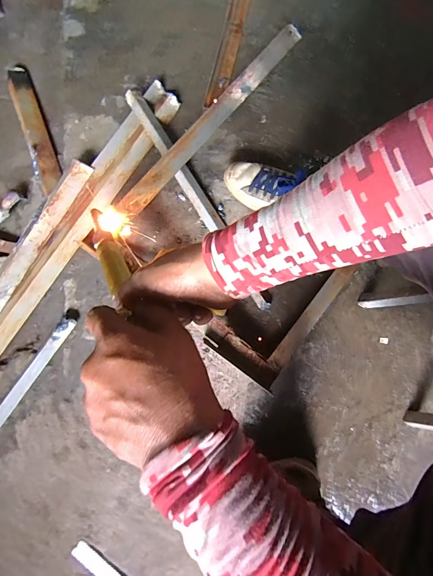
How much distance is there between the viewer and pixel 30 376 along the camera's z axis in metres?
0.753

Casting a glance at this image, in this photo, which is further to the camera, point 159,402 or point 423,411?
point 423,411

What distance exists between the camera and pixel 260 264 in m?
0.245

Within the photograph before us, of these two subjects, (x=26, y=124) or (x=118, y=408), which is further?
(x=26, y=124)

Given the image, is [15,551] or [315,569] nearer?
[315,569]

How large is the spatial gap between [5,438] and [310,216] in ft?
2.656

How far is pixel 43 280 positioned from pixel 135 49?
60.2 cm

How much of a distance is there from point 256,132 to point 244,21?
30.4 cm

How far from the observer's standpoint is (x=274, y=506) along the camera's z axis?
0.674ft

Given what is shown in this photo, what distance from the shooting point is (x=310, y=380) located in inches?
27.64

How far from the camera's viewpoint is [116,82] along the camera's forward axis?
0.765m

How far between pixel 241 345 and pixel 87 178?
49.1cm

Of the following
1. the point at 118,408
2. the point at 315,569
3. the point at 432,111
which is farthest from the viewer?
the point at 118,408

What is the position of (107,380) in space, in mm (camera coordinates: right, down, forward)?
(-71, 59, 244)

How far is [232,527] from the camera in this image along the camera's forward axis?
199 mm

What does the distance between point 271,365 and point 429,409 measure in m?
0.357

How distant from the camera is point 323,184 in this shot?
207mm

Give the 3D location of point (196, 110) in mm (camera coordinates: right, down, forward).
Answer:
(-45, -436, 733)

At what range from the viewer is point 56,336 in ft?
2.399

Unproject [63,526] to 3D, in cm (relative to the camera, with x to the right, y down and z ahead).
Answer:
(-28.1, 44.4, 74.4)

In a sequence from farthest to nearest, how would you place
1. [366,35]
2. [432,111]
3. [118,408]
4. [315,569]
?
[366,35] → [118,408] → [315,569] → [432,111]

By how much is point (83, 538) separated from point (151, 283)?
0.684 meters

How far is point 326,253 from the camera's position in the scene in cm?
22.2
